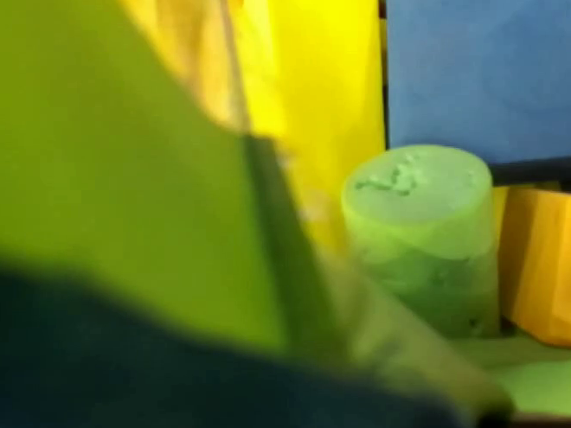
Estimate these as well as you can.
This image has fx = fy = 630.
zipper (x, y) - Not in this picture
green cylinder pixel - column 425, row 240
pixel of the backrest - Not in the image
